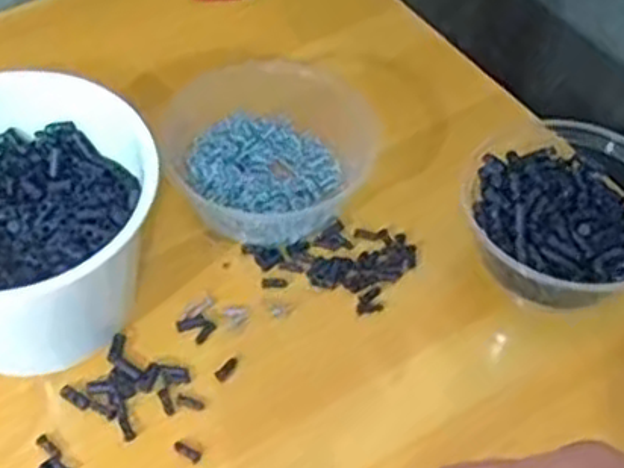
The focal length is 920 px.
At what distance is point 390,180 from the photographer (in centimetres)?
65.6

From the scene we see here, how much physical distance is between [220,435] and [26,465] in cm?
11.0

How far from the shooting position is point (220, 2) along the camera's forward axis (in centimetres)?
75.3

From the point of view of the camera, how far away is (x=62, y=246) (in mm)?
493

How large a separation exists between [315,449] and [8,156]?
25.9 cm

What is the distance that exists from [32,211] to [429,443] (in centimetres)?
26.7

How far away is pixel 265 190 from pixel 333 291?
0.281ft

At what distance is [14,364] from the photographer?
1.757ft

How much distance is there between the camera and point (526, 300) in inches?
22.73

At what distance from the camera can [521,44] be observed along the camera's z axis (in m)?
1.038

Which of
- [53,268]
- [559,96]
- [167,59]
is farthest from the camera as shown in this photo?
[559,96]

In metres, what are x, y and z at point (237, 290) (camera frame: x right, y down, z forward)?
(-0.048, 0.036, 0.586)

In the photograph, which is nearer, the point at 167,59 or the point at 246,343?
the point at 246,343

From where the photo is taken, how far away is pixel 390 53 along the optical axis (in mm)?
738

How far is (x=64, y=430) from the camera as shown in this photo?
51.9 cm

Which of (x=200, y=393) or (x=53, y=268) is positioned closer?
(x=53, y=268)

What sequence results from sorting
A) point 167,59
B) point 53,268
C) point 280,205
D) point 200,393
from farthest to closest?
point 167,59
point 280,205
point 200,393
point 53,268

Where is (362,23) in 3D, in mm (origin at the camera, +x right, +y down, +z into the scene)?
(41, -172, 753)

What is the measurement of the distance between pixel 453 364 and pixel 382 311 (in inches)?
2.14

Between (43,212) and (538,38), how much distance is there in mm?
678

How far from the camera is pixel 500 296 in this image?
22.89 inches

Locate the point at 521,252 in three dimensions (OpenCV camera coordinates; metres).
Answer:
(0.124, 0.011, 0.550)

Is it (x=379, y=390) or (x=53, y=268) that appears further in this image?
(x=379, y=390)
